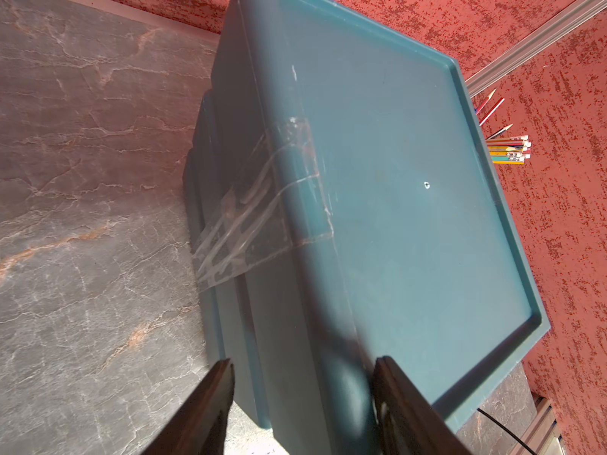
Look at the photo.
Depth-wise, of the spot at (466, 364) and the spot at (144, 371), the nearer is the spot at (466, 364).
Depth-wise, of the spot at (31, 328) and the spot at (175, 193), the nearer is the spot at (31, 328).
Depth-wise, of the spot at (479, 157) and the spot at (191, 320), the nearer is the spot at (479, 157).
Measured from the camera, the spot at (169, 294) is 26.2 centimeters away.
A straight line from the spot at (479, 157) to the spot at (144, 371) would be 33.4 centimeters long.
